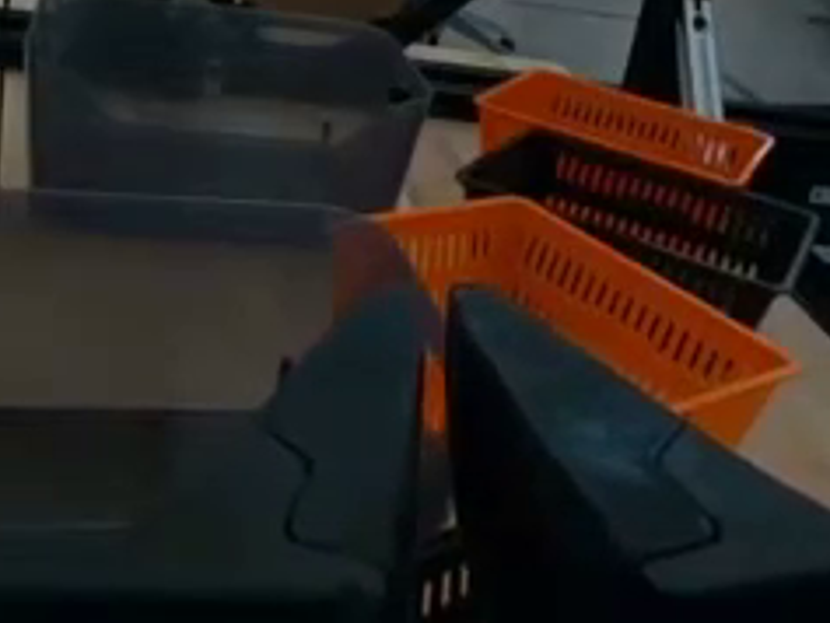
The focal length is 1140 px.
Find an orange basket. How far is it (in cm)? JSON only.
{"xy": [492, 243], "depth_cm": 52.1}
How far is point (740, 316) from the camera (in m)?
0.580
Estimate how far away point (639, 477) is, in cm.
6.8
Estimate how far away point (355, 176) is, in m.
0.570
